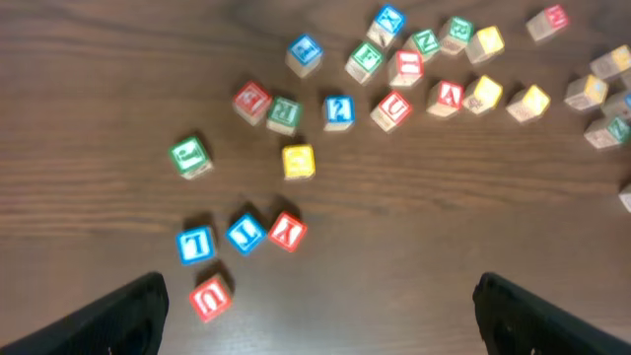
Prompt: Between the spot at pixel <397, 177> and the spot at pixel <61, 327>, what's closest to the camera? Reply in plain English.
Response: The spot at pixel <61, 327> is closer.

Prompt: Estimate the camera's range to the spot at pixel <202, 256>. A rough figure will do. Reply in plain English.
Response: Roughly 307 millimeters.

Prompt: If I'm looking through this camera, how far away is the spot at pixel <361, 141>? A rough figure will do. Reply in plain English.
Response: It's roughly 384 millimeters from the lens.

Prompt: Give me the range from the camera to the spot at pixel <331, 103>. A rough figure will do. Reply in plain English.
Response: About 354 millimeters from the camera.

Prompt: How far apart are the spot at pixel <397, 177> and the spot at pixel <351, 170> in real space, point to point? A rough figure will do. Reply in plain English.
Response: Looks like 58 millimeters.

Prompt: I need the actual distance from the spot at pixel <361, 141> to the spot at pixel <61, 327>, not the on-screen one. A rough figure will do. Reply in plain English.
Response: Looks like 346 millimeters.

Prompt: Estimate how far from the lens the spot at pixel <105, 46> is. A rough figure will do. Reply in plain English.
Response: 352 millimeters.

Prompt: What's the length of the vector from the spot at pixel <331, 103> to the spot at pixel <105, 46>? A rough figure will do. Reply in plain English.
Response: The distance is about 258 millimeters.

